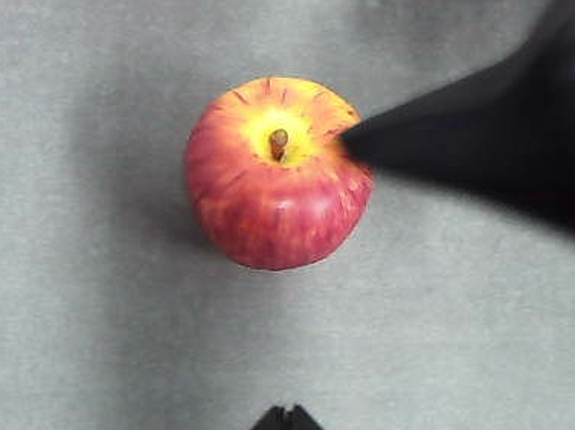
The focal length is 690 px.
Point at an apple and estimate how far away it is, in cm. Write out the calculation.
Location: (279, 192)
Endpoints: (257, 80), (296, 265)
Size in pixels = √((296 - 257)² + (265 - 80)²) = 189 px
Actual size ≈ 7.0 cm
Depth = focal length · actual size / size in pixels = 690 · 7.0 / 189 = 25.6 cm
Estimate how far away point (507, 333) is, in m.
0.327
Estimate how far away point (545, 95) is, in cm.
18.2
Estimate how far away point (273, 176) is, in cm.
24.4
